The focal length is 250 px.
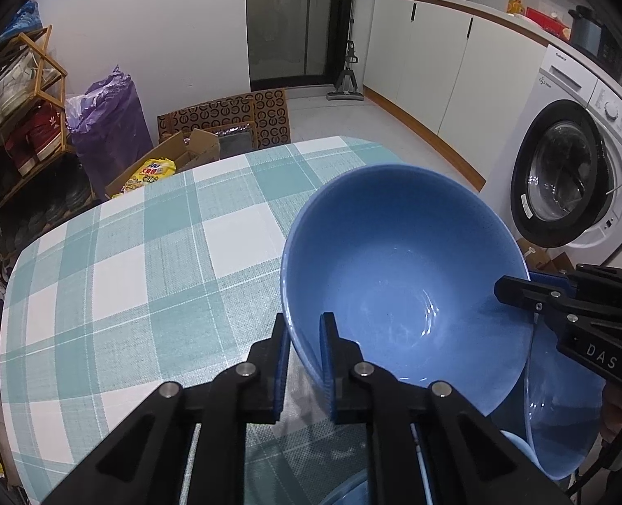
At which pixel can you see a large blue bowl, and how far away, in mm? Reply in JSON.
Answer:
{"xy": [402, 278], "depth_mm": 201}

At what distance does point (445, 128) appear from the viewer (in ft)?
3.56

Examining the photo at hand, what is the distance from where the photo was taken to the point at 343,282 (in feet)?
0.63

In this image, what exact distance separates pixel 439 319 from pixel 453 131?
1.26 meters

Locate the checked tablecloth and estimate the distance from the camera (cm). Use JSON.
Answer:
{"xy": [143, 249], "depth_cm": 23.6}

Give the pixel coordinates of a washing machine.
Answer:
[563,175]

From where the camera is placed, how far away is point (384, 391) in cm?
6.8

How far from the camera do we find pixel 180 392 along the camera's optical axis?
0.06m

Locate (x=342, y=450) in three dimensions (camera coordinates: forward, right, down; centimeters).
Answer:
(14.8, 2.5, 15.1)

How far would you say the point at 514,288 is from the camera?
127mm

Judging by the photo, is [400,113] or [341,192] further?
[400,113]

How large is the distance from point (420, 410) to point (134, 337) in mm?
233

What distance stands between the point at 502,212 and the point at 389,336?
102.5 cm

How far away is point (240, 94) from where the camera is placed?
0.77 metres

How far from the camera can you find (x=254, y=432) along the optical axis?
15.3 cm

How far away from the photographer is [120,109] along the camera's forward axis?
43.8cm

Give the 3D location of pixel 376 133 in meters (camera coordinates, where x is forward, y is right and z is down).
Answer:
(1.272, 0.368, -0.669)

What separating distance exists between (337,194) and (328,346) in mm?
100

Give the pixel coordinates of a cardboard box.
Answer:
[173,155]

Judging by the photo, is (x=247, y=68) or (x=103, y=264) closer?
(x=103, y=264)

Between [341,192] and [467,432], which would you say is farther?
[341,192]
